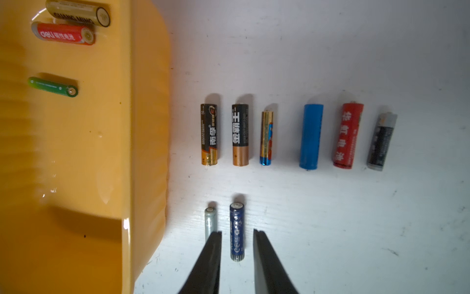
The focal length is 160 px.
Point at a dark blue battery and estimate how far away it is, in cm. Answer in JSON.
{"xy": [312, 109], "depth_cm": 12.5}
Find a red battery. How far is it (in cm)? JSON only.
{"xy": [343, 156], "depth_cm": 12.7}
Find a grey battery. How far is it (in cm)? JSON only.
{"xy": [387, 118], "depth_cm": 12.4}
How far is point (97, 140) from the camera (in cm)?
15.9
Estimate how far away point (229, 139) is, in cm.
14.6
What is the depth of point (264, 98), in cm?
13.9
